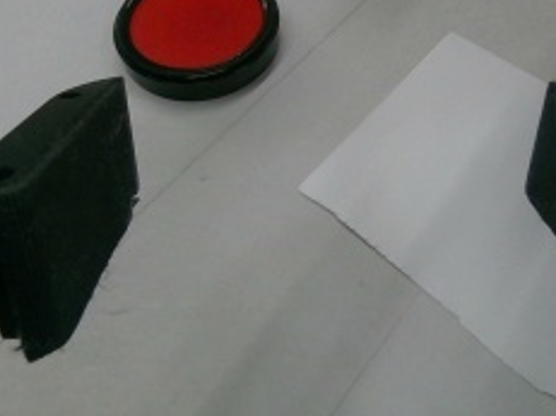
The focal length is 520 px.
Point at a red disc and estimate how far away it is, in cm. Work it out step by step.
Location: (198, 15)
Edges: (131, 21), (263, 21)
Apparent size = 263 − 131 = 132 px
Physical size ≈ 5.5 cm
Distance = focal length × physical size / apparent size = 520 × 5.5 / 132 = 21.7 cm
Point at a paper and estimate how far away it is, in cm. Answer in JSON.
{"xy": [420, 181], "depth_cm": 18.9}
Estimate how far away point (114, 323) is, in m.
0.164
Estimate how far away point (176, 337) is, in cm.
16.2
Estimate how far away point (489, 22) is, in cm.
23.1
